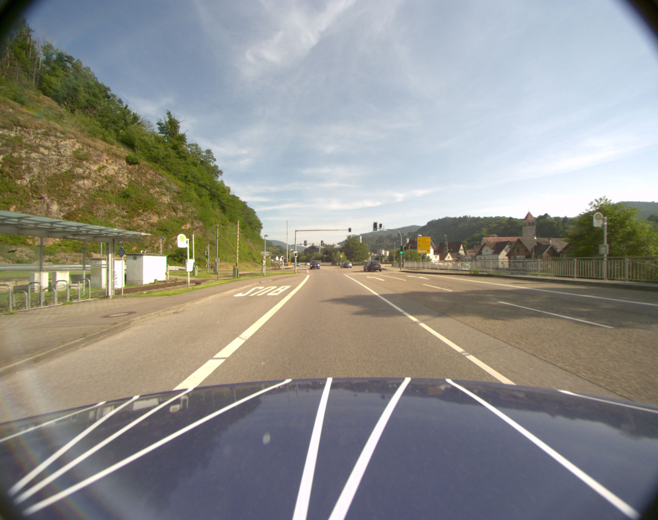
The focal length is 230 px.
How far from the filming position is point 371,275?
2309cm

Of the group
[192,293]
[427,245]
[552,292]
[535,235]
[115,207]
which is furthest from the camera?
[535,235]

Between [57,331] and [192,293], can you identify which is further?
[192,293]

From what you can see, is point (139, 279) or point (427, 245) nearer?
point (139, 279)

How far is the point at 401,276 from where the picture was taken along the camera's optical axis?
20.5m

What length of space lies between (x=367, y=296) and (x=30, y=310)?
490 inches

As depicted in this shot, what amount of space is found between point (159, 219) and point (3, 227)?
5060 centimetres

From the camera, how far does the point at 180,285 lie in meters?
20.5

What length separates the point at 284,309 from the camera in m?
8.34

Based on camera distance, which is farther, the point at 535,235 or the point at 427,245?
the point at 535,235

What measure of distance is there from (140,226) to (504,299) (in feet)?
186

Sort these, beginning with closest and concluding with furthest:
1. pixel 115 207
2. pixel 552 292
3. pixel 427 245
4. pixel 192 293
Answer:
pixel 552 292
pixel 192 293
pixel 427 245
pixel 115 207

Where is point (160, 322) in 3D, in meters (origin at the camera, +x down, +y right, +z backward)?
(1.82, -5.22, -7.11)

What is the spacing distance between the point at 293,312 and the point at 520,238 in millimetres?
96593

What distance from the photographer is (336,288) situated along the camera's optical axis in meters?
13.9

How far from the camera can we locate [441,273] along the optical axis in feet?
71.2

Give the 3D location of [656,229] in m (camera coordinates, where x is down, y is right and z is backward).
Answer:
(-2.11, 21.12, -14.95)

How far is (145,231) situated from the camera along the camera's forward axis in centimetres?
4435

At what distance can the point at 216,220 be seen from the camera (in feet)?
213

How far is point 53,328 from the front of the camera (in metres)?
6.10

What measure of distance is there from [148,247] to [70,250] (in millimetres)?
10009

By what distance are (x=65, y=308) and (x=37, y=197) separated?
4266 cm

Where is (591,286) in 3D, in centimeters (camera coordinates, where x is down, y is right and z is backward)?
(113, 1250, -1107)
